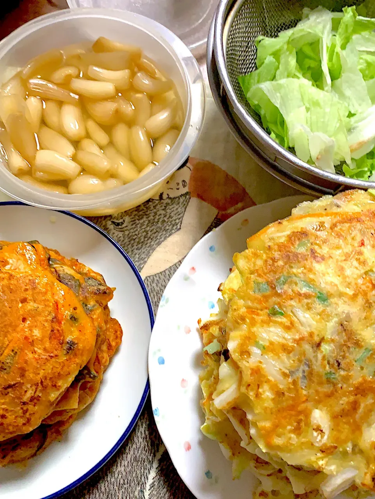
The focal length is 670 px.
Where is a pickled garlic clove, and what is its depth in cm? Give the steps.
Position in the image: (22, 136)
Endpoints: (12, 114), (33, 162)
Span in the image = √((33 − 12)² + (162 − 114)²) = 52 px
Real span ≈ 3.1 cm
Distance from the camera = focal length × real span ÷ span in the image = 670 × 3.1 ÷ 52 = 39.9 cm
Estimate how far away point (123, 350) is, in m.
0.385
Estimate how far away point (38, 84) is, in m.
0.397
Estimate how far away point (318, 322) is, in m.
0.300
